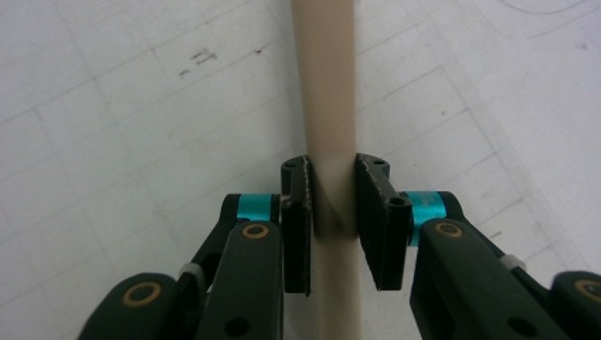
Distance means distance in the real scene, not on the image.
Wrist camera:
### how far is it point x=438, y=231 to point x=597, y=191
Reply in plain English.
I get 3.7 inches.

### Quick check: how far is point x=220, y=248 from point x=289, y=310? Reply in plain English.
approx 1.6 inches

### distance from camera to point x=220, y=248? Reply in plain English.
Depth: 2.7 inches.

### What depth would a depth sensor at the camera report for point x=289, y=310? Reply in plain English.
Point x=289, y=310 sits about 3.8 inches away.

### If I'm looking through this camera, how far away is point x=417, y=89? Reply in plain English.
4.6 inches.

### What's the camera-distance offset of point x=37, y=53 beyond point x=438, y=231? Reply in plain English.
Point x=37, y=53 sits 1.9 inches further back.

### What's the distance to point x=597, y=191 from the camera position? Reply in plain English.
Its depth is about 4.5 inches.

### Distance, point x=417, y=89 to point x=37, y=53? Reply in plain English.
I get 5.6 inches.

